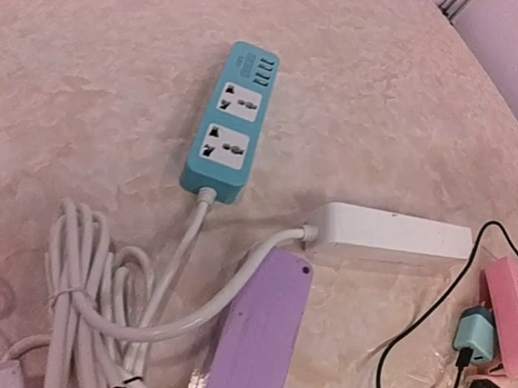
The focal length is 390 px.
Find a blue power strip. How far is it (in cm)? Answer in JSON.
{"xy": [219, 163], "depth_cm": 28.8}
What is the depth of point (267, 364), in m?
0.24
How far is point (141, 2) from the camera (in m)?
0.36
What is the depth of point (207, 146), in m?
0.29
